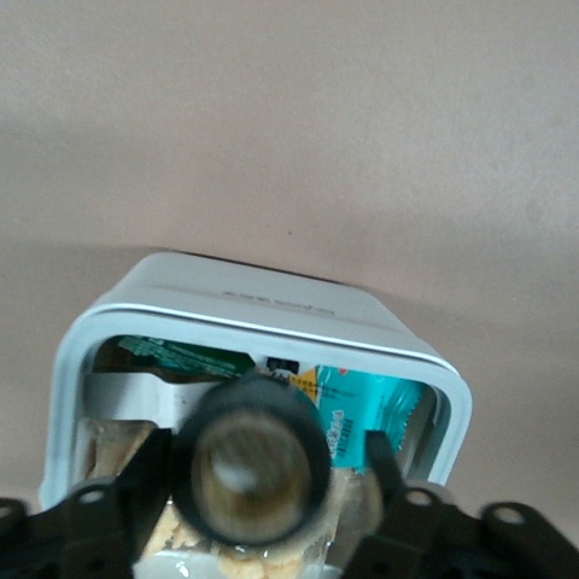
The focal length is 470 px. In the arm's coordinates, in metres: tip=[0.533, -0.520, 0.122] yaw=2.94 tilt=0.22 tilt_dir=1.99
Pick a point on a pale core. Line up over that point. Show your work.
Pale core: pixel (251, 460)
Spot straight below the gripper: (267, 471)
Gap right in the picture ≈ -0.006 m
Gap up in the picture ≈ 0.015 m
Picture right, in the arm's axes = (cos(yaw), sin(yaw)) = (cos(2.94), sin(2.94)) = (-0.980, 0.200)
Picture up, in the arm's axes = (-sin(yaw), cos(yaw)) = (-0.200, -0.980)
Move = gap right × picture right + gap up × picture up = -0.006 × (-0.980, 0.200) + 0.015 × (-0.200, -0.980) = (0.003, -0.016) m
Goal = tip + move = (0.533, -0.520) + (0.003, -0.016) = (0.536, -0.536) m
Length of the move = √(0.003² + (-0.016)²) = 0.016 m
Lined up before the move (within 0.02 m)? 0.016 < 0.02, so yes
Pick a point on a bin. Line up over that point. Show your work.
Bin: pixel (256, 316)
Spot straight below the gripper: (267, 471)
Gap right in the picture ≈ -0.001 m
Gap up in the picture ≈ 0.052 m
Picture right, in the arm's axes = (cos(yaw), sin(yaw)) = (cos(2.94), sin(2.94)) = (-0.980, 0.200)
Picture up, in the arm's axes = (-sin(yaw), cos(yaw)) = (-0.200, -0.980)
Move = gap right × picture right + gap up × picture up = -0.001 × (-0.980, 0.200) + 0.052 × (-0.200, -0.980) = (-0.009, -0.051) m
Goal = tip + move = (0.533, -0.520) + (-0.009, -0.051) = (0.524, -0.571) m
Length of the move = √((-0.009)² + (-0.051)²) = 0.052 m
Lined up before the move (within 0.02 m)? 0.052 ≥ 0.02, so no
